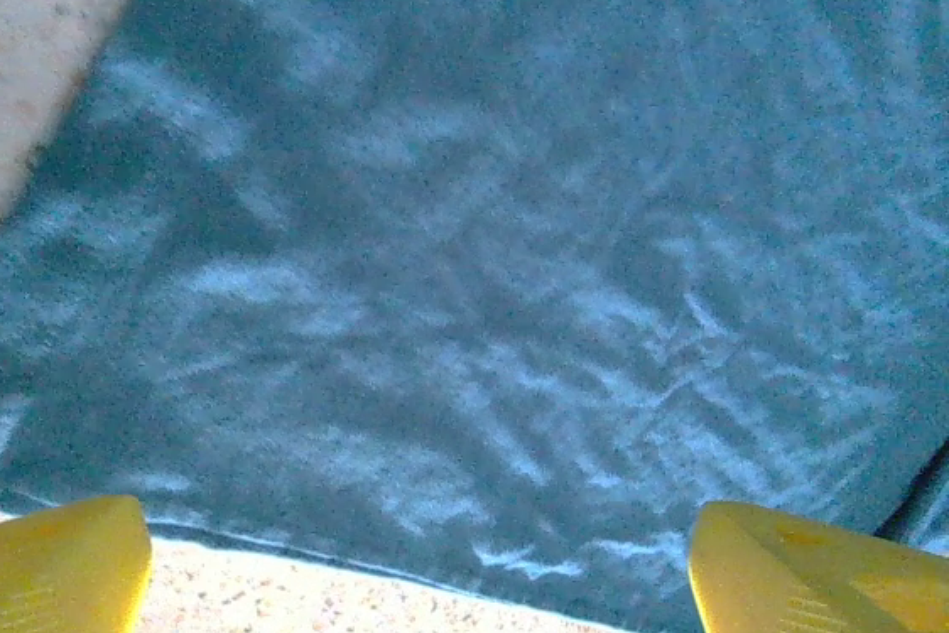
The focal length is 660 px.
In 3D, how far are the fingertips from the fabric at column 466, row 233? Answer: Approximately 0.101 meters
